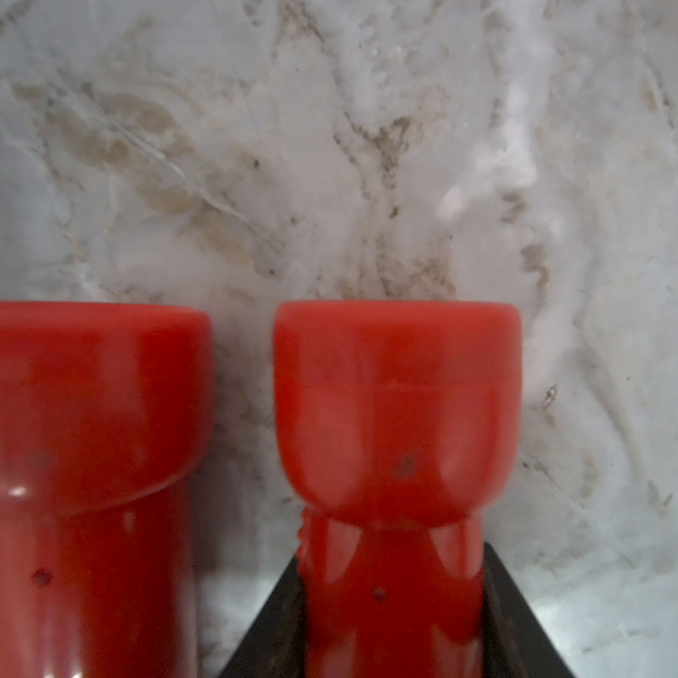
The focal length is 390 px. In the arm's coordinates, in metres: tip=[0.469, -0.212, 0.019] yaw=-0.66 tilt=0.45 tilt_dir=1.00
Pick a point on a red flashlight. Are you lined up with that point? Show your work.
Red flashlight: pixel (383, 604)
Where the gripper would land: (391, 565)
Gap right in the image ≈ 0.000 m
Gap up in the image ≈ 0.011 m, after correcting for the viewing angle (in raw pixels, the point is below the landing spot)
Image right, in the arm's axes = (cos(yaw), sin(yaw)) = (cos(-0.66), sin(-0.66)) = (0.790, -0.613)
Image up, in the arm's axes = (-sin(yaw), cos(yaw)) = (0.613, 0.790)
Move = gap right × image right + gap up × image up = 0.000 × (0.790, -0.613) + 0.011 × (0.613, 0.790) = (0.007, 0.009) m
New position = tip + move = (0.469, -0.212) + (0.007, 0.009) = (0.476, -0.203) m
Distance to move = √(0.007² + 0.009²) = 0.011 m
Lined up (within 0.02 m)? 0.011 < 0.02, so yes
